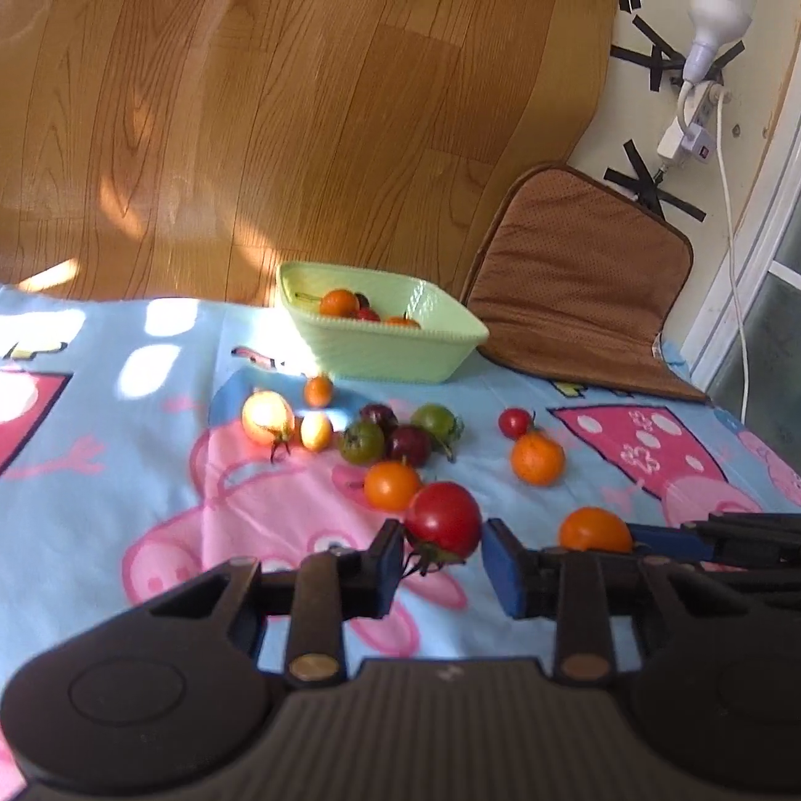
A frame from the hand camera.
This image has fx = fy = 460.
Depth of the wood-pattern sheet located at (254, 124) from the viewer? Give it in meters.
The camera is separated from the wood-pattern sheet located at (254, 124) by 0.349 m.
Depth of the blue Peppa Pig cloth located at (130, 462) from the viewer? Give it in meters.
The camera is separated from the blue Peppa Pig cloth located at (130, 462) by 0.210 m.
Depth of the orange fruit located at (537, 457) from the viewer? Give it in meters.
The camera is separated from the orange fruit located at (537, 457) by 0.298 m.
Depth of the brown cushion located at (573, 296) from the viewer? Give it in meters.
The camera is separated from the brown cushion located at (573, 296) by 0.607 m.
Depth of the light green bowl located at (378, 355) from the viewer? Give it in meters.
The camera is separated from the light green bowl located at (378, 355) by 0.349 m.
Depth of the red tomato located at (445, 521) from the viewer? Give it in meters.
The camera is separated from the red tomato located at (445, 521) by 0.147 m.
